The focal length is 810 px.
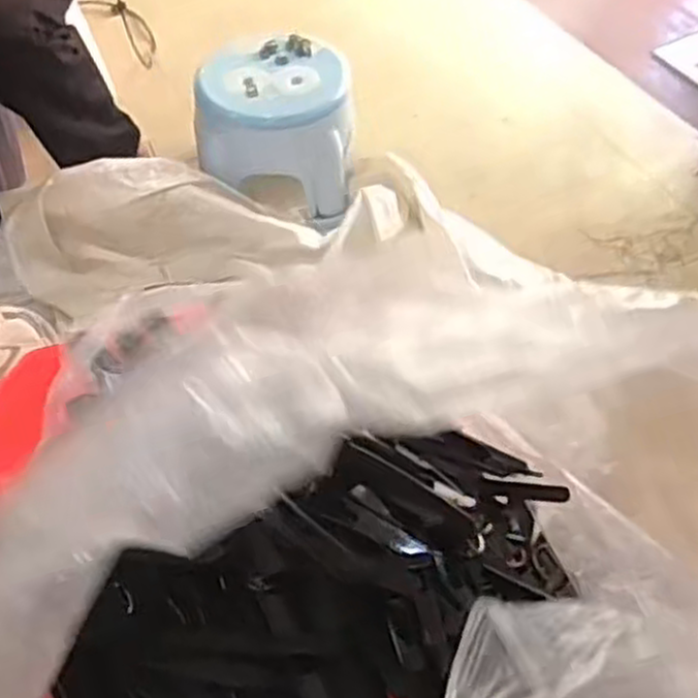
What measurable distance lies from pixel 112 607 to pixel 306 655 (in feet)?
0.347

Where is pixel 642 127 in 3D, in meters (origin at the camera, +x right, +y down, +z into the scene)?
(0.499, -0.379, 1.502)

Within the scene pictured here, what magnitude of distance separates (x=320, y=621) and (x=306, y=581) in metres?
0.020

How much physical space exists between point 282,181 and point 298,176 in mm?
28

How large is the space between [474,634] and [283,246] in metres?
0.956

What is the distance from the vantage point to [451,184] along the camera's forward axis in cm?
142.6

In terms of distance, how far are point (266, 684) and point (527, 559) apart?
164 millimetres

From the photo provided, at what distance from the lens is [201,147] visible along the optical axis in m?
1.239

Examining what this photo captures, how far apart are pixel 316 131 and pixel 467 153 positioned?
396 mm

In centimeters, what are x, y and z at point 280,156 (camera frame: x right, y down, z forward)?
(-11.2, -28.7, 124.1)

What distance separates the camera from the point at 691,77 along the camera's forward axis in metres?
1.621

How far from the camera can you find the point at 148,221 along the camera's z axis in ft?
3.788

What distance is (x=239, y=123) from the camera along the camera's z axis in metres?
1.199

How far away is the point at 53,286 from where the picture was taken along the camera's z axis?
1.181 metres

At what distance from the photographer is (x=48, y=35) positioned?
1.056 metres

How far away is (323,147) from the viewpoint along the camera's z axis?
4.092ft

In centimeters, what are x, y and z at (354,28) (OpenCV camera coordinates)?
(-0.1, -61.9, 163.4)

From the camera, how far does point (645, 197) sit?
1404 millimetres
